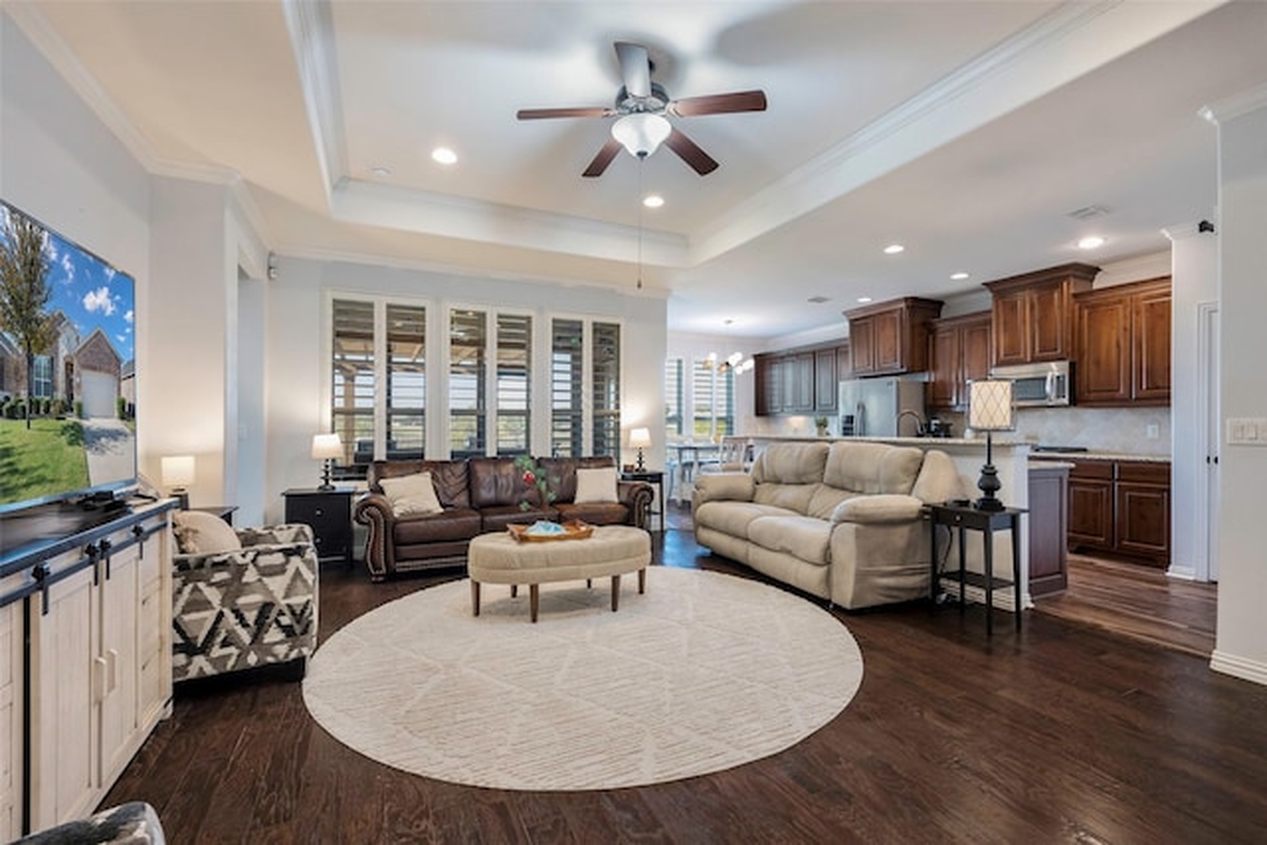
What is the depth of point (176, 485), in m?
3.459
